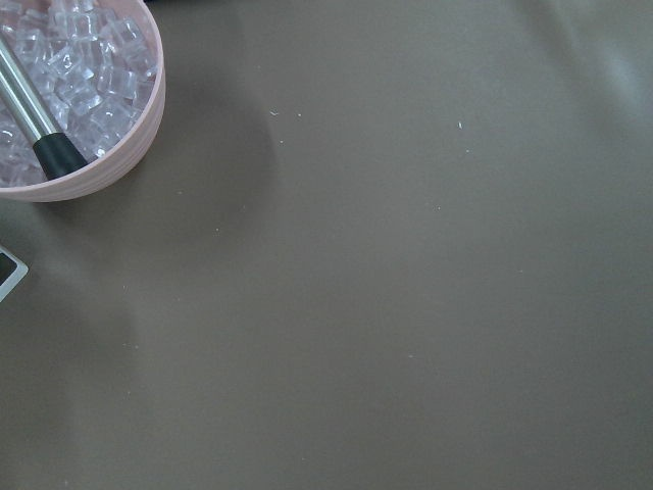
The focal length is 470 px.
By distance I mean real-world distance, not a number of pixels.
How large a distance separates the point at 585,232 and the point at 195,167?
1.194ft

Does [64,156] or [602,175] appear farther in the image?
[602,175]

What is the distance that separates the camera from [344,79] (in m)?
0.467

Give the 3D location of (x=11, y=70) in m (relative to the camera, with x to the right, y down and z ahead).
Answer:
(-0.234, -0.132, 0.351)

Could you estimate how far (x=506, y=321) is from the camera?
1.354 ft

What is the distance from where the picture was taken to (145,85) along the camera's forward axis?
0.391 metres

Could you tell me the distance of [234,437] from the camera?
37.6 centimetres

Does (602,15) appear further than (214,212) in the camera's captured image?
Yes

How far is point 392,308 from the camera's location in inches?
16.13

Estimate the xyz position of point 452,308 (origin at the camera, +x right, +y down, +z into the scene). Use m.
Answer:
(0.109, 0.053, 0.413)

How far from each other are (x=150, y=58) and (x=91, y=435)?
1.003 feet

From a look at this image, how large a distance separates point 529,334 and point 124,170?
1.194 ft

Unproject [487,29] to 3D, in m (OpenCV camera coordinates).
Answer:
(0.167, -0.228, 0.493)

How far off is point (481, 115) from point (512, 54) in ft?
0.271

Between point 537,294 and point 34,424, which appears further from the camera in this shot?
point 537,294

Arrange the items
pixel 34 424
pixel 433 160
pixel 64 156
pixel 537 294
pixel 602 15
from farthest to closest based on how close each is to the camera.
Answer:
pixel 602 15 → pixel 433 160 → pixel 537 294 → pixel 34 424 → pixel 64 156

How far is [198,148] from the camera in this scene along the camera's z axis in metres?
0.439

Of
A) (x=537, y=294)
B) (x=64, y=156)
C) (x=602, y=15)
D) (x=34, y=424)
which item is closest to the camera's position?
(x=64, y=156)

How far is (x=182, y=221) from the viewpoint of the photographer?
0.420 meters

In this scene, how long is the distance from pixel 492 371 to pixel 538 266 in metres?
0.104

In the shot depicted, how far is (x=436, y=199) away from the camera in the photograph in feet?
1.441

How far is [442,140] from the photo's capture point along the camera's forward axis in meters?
0.456

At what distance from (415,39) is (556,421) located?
0.381 metres
